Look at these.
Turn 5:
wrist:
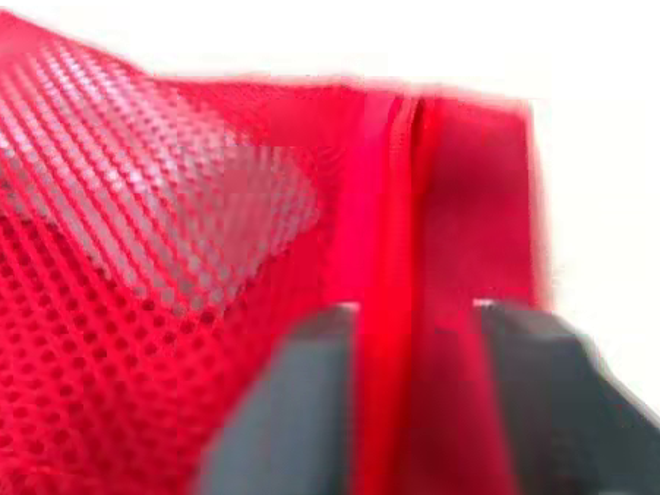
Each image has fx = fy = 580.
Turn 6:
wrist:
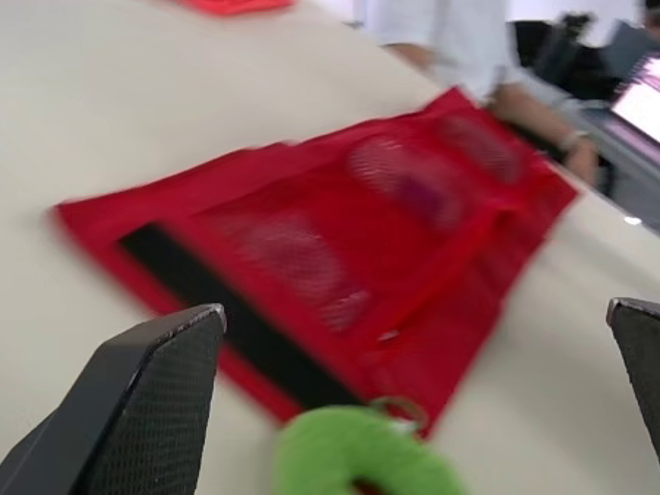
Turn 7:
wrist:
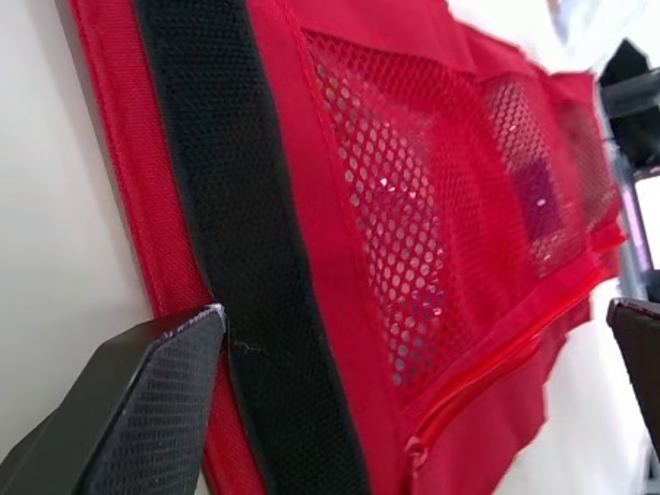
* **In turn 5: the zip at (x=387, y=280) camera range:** 115 mm
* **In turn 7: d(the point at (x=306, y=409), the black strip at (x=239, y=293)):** 26 mm
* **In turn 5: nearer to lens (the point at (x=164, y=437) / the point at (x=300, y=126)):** The point at (x=164, y=437)
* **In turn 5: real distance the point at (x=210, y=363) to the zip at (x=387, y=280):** 39 mm
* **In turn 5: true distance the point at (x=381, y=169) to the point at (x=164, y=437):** 74 mm
